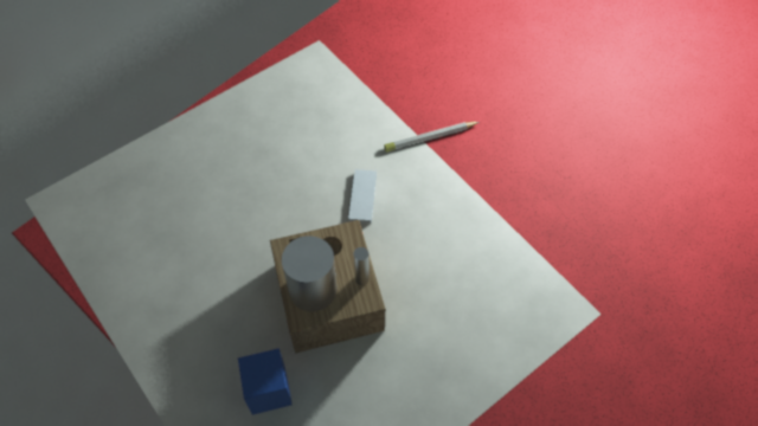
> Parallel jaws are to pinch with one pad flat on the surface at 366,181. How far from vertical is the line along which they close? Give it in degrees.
Approximately 0 degrees
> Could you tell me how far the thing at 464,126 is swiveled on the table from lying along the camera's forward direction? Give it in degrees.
Approximately 70 degrees
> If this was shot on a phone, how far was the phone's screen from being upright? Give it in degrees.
Approximately 58 degrees
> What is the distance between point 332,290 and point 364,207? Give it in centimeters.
Approximately 16 cm
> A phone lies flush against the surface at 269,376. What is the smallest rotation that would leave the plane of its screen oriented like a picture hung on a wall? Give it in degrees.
Approximately 90 degrees
